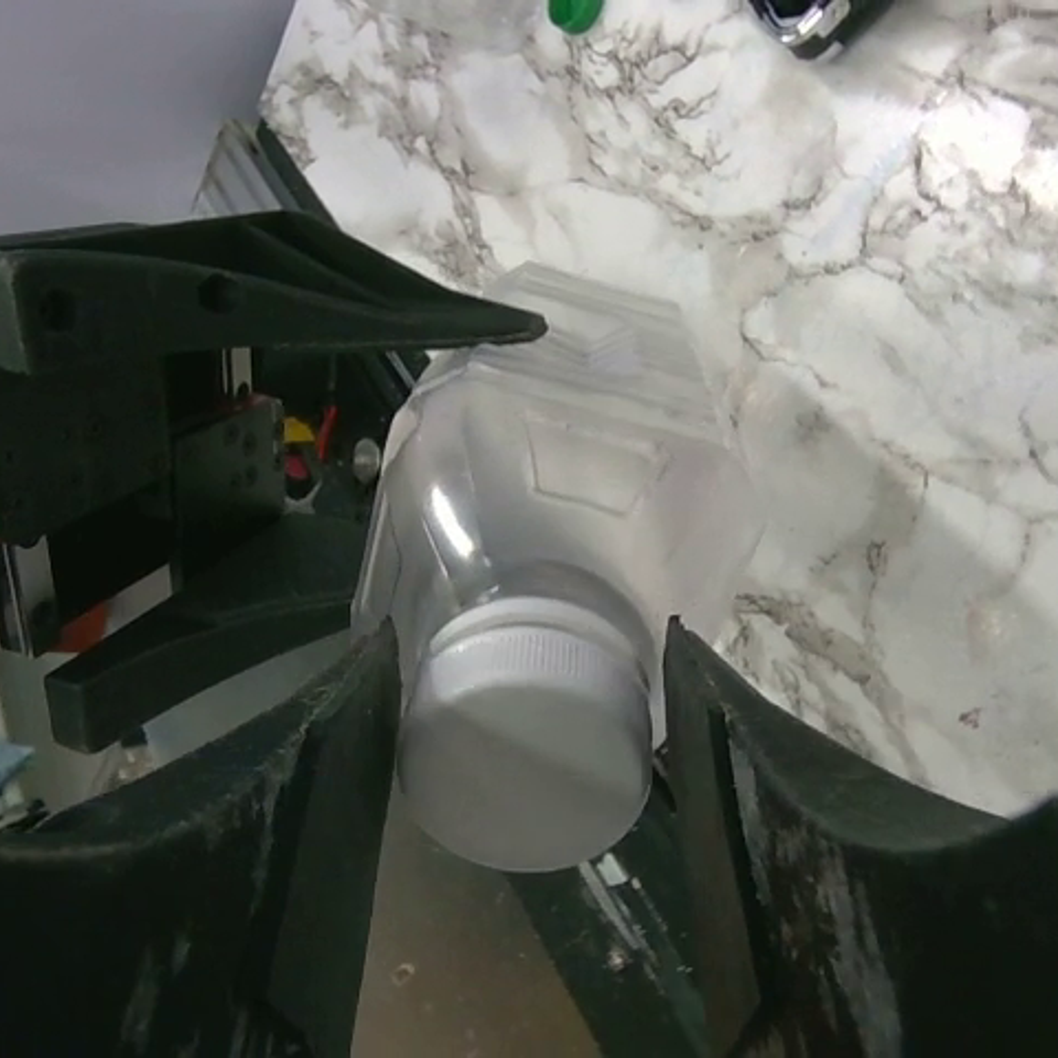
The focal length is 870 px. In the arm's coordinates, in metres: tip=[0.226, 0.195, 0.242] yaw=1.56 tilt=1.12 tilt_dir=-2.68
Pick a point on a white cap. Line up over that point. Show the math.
White cap: pixel (525, 728)
Spot straight below the gripper: (532, 648)
Offset right in the image ≈ 0.015 m
Offset up in the image ≈ -0.010 m
Image right, in the arm's axes = (cos(yaw), sin(yaw)) = (cos(1.56), sin(1.56)) = (0.011, 1.000)
Image up, in the arm's axes = (-sin(yaw), cos(yaw)) = (-1.000, 0.011)
Move = offset right · image right + offset up · image up = 0.015 · (0.011, 1.000) + (-0.010) · (-1.000, 0.011) = (0.010, 0.015) m
Target = tip + move = (0.226, 0.195) + (0.010, 0.015) = (0.236, 0.210) m
Length of the move = √(0.010² + 0.015²) = 0.018 m
Already lined up (within 0.02 m)? 0.018 < 0.02, so yes
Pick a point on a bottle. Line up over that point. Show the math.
Bottle: pixel (569, 505)
Spot straight below the gripper: (532, 648)
Offset right in the image ≈ 0.001 m
Offset up in the image ≈ 0.025 m
Image right, in the arm's axes = (cos(yaw), sin(yaw)) = (cos(1.56), sin(1.56)) = (0.011, 1.000)
Image up, in the arm's axes = (-sin(yaw), cos(yaw)) = (-1.000, 0.011)
Move = offset right · image right + offset up · image up = 0.001 · (0.011, 1.000) + 0.025 · (-1.000, 0.011) = (-0.025, 0.001) m
Target = tip + move = (0.226, 0.195) + (-0.025, 0.001) = (0.201, 0.196) m
Length of the move = √((-0.025)² + 0.001²) = 0.025 m
Already lined up (within 0.02 m)? 0.025 ≥ 0.02, so no
